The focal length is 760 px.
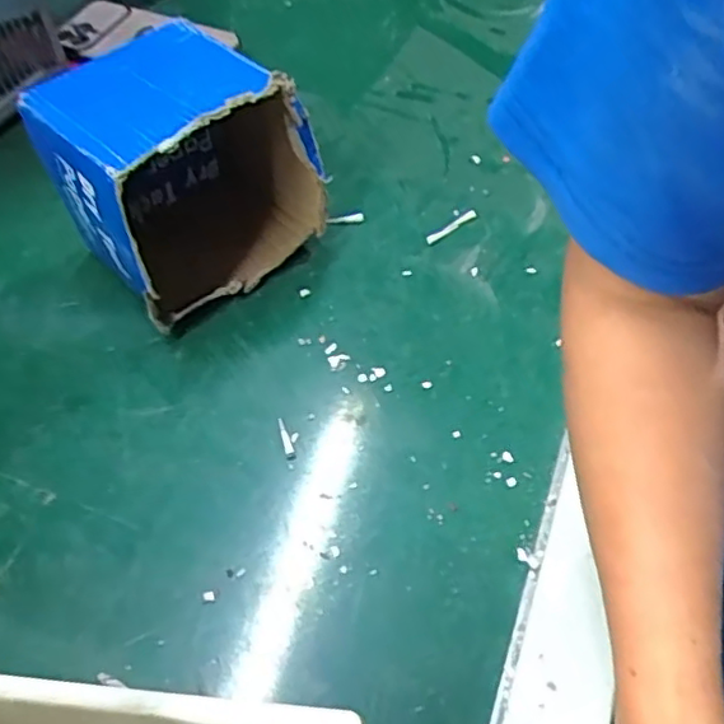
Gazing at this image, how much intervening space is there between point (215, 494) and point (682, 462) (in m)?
0.263

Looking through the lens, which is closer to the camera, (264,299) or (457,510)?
(457,510)

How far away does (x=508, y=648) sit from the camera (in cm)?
39.5

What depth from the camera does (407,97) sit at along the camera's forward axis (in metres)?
0.631

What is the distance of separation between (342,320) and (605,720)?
0.919 feet

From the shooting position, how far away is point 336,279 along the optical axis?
0.530 meters

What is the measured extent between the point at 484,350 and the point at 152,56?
0.271m

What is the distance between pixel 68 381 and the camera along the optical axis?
489 millimetres

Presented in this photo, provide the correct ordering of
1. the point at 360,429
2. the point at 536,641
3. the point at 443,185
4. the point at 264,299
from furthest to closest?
the point at 443,185
the point at 264,299
the point at 360,429
the point at 536,641

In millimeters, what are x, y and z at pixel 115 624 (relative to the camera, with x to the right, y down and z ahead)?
(-131, 139, 404)

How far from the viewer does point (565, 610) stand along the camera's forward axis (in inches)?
15.41

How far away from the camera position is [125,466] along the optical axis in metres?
0.455

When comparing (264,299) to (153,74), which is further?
(264,299)

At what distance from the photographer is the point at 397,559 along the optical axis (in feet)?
1.376

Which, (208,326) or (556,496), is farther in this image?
(208,326)

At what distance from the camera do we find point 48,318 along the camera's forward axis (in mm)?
516

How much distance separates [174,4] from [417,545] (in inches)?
19.82

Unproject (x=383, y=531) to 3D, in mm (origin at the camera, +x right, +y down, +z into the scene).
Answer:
(12, 96, 429)

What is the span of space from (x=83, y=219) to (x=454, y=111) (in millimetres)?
311

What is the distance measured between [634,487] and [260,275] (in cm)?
30.7

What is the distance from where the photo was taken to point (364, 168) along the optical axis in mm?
587

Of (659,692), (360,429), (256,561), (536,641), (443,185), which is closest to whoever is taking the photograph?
(659,692)

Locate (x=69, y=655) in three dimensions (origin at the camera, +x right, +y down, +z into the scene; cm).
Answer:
(-15.0, 15.1, 39.2)
